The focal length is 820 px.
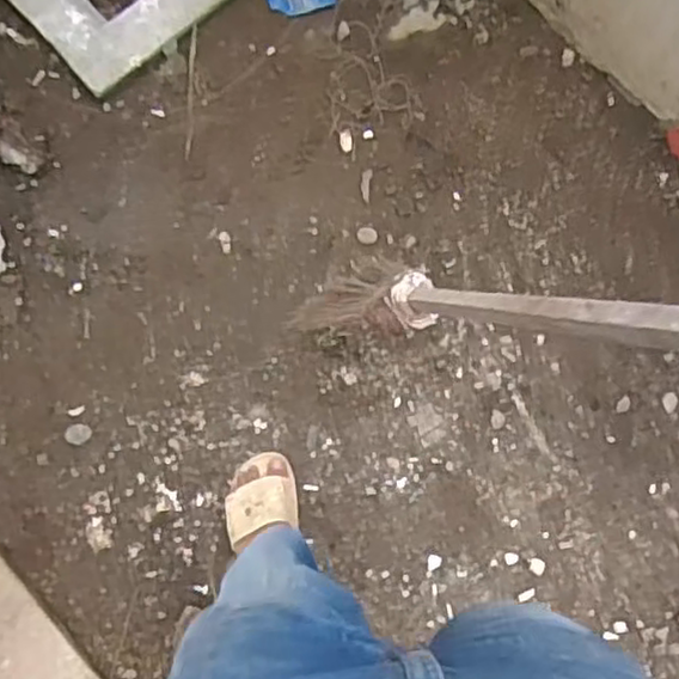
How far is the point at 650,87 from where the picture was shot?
1.445 m

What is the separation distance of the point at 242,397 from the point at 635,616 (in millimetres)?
754

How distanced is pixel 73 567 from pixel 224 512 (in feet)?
0.877

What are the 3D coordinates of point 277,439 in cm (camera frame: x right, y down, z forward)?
(-10.5, 17.1, 141.1)

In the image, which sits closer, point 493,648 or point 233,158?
point 493,648

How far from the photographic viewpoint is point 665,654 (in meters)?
1.365

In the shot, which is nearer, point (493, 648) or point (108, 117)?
point (493, 648)

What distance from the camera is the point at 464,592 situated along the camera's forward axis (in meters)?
1.373

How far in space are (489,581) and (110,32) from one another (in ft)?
3.819

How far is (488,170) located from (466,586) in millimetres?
736

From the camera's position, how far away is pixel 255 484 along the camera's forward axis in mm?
1345

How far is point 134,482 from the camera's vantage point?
54.95 inches

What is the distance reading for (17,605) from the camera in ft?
4.352

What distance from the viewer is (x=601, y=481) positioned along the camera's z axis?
141.1cm

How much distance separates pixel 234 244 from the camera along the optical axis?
1.472 metres

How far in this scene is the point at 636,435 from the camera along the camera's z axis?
1425 mm

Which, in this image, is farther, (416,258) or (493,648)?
(416,258)

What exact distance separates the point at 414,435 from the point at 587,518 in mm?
325

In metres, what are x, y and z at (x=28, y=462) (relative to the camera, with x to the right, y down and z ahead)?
(-0.528, 0.208, 1.401)

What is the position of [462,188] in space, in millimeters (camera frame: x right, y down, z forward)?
(224, -276, 1493)

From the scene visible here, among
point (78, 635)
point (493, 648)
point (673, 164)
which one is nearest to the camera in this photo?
point (493, 648)

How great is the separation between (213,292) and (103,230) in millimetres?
226

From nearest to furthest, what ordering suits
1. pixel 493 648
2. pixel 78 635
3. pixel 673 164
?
pixel 493 648, pixel 78 635, pixel 673 164
